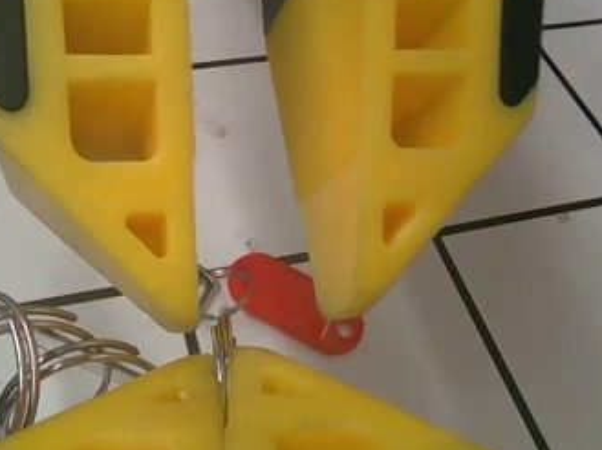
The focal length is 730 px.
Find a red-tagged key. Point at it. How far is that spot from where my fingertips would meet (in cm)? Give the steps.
Where the fingertips would meet: pixel (226, 395), depth: about 9.3 cm
Red-tagged key: pixel (288, 306), depth: about 24.4 cm
Ahead = object depth - fingertip depth = 24.4 - 9.3 = 15.1 cm
Right of the fingertips: about 2.4 cm
Down from the fingertips: about 2.6 cm
Straight-line distance = sqrt(ahead^2 + right^2 + down^2) = sqrt(15.1^2 + 2.4^2 + 2.6^2) = 15.5 cm
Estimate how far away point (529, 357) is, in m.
0.245
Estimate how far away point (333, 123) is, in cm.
10.5
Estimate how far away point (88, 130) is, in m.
0.096
